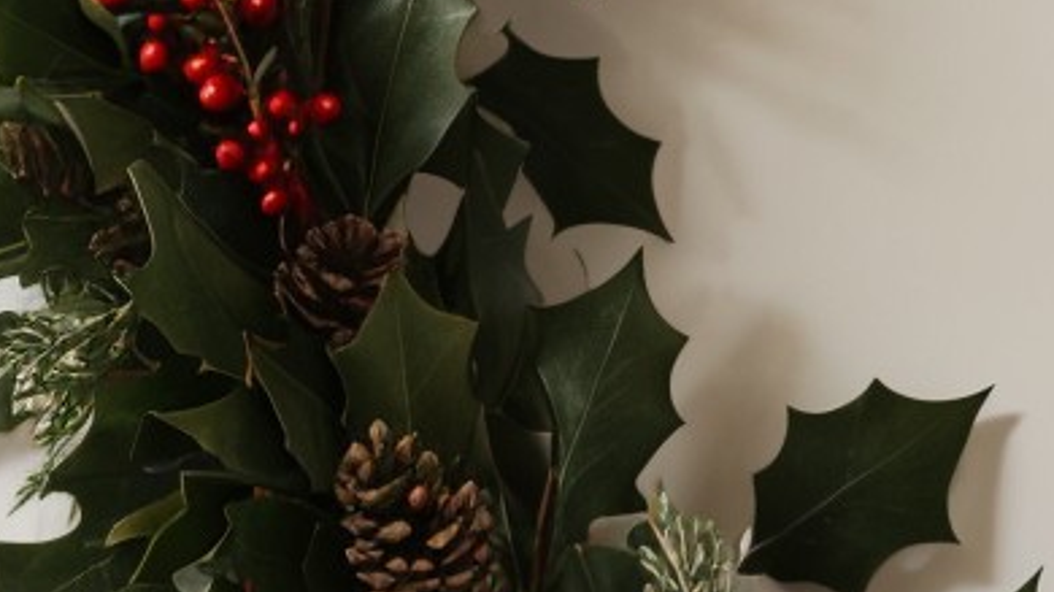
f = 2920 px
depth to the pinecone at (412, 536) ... 56.1 cm
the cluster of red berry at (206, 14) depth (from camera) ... 57.0 cm
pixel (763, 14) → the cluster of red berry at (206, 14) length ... 13.9 cm
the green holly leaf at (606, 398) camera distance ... 59.6 cm
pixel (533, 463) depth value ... 61.0 cm
